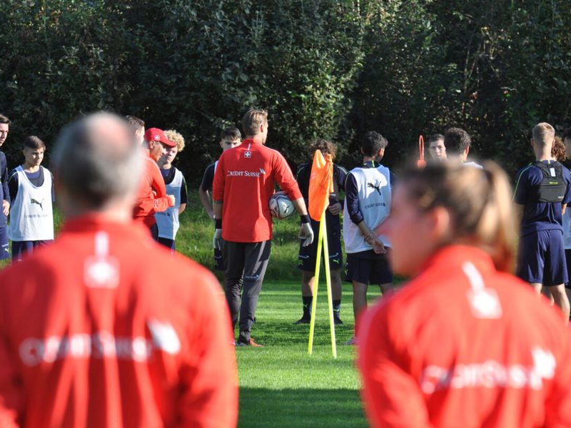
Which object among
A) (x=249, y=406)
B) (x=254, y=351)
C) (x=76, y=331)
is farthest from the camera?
(x=254, y=351)

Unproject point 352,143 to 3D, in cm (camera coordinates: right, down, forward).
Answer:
(191, -199, 5610)

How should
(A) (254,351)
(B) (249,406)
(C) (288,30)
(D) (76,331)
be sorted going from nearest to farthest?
(D) (76,331) → (B) (249,406) → (A) (254,351) → (C) (288,30)

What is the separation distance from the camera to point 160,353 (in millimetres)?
4894

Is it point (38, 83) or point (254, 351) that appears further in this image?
point (38, 83)

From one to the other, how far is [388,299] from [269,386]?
10.3 m

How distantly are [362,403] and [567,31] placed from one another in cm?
3855

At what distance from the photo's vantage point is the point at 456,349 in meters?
4.91

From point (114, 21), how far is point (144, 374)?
48096 mm

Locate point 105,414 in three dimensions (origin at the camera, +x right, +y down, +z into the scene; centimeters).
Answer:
(-44, 49, 487)

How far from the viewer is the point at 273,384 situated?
50.3ft

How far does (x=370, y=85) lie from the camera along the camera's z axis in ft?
183

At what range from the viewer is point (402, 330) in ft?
15.9

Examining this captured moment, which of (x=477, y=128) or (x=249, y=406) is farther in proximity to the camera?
(x=477, y=128)

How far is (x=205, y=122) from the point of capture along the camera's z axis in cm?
5153

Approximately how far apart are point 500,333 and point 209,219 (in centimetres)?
4436

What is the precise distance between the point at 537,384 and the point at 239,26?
46.6 m

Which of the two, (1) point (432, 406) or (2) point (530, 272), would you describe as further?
(2) point (530, 272)

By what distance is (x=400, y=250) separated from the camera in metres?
5.23

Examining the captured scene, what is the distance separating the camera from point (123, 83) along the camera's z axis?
52279mm

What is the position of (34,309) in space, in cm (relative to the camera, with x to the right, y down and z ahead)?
(-61, 23, 482)

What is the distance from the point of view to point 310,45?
51.5m

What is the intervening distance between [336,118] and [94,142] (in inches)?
1880
